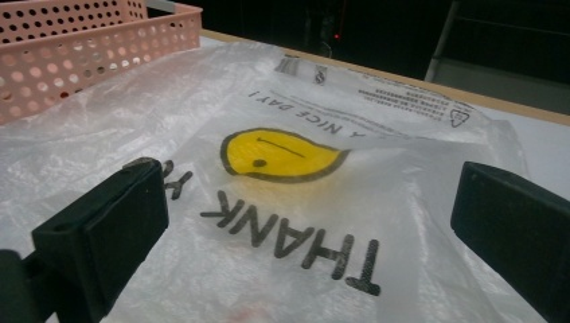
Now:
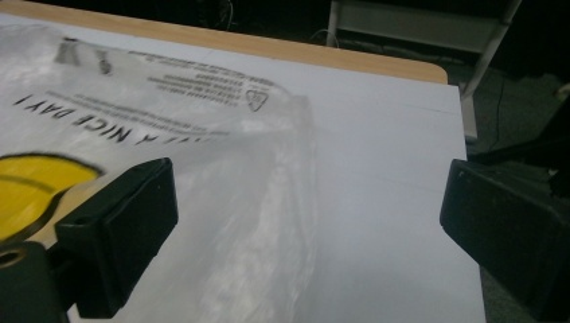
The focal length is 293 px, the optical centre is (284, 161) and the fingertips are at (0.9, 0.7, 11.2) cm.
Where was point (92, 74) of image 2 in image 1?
[305, 83]
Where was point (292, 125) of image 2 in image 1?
[489, 142]
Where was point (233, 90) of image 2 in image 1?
[438, 108]
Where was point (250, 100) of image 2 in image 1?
[453, 117]
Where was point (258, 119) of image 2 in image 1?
[457, 133]
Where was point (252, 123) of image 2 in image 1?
[451, 135]
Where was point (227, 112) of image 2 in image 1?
[429, 124]
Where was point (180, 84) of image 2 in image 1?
[388, 98]
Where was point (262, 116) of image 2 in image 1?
[461, 131]
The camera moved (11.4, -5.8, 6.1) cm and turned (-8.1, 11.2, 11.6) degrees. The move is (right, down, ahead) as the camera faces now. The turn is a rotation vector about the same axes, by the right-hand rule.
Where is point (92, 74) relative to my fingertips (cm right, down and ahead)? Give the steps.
Same point in image 1: (305, 83)
Lens distortion: small
Without the rotation = (305, 83) rotated by (8.1, -11.2, -11.6) degrees = (226, 39)
Parallax in x = 226 − 92 = 134 px
Pixels from centre = 226 − 284 = -58 px
Depth = (focal length × move right − pixels from centre × move ahead) / parallax = (293 × 11.4 − (-58) × 6.1) / 134 = (3340.2 − (-353.8)) / 134 = 3694 / 134 = 27.6 cm
Right of the camera ≈ -18.3 cm
Down from the camera ≈ -8.2 cm
From the fingertips = (right, down, depth) − fingertips = (-18.3, -8.2, 27.6) − (0.9, 0.7, 11.2) = (-19.2, -8.9, 16.4) cm
Would the fingertips close on that exact spot? no
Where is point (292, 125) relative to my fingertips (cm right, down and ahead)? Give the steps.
Same point in image 1: (489, 142)
Lens distortion: small
Without the rotation = (489, 142) rotated by (8.1, -11.2, -11.6) degrees = (406, 72)
Parallax in x = 406 − 292 = 114 px
Pixels from centre = 406 − 284 = 122 px
Depth = (focal length × move right − pixels from centre × move ahead) / parallax = (293 × 11.4 − 122 × 6.1) / 114 = (3340.2 − 744.2) / 114 = 2596 / 114 = 22.8 cm
Right of the camera = (x − centre x) × depth / focal length = (292 − 284) × 22.8 / 293 = 0.6 cm
Down from the camera = (y − centre y) × depth / focal length = (125 − 161) × 22.8 / 293 = -2.8 cm
From the fingertips = (right, down, depth) − fingertips = (0.6, -2.8, 22.8) − (0.9, 0.7, 11.2) = (-0.3, -3.5, 11.6) cm
Would the fingertips close on that exact spot? no
